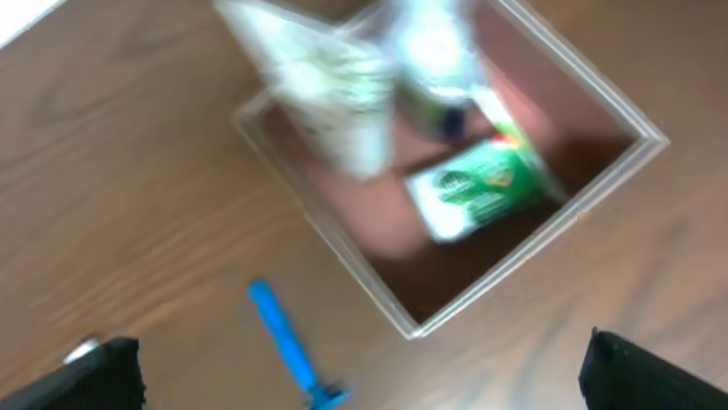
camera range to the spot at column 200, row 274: 0.39m
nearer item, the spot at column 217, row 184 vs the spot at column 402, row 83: The spot at column 402, row 83
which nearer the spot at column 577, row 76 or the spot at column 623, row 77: The spot at column 577, row 76
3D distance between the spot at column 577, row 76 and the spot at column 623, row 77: 0.11m
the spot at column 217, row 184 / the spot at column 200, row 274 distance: 0.08m
